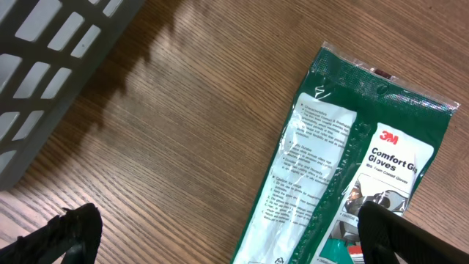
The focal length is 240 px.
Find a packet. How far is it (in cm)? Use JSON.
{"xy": [365, 127], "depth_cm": 20.7}
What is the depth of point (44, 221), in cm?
22.6
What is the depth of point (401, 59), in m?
0.217
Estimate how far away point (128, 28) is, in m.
0.216
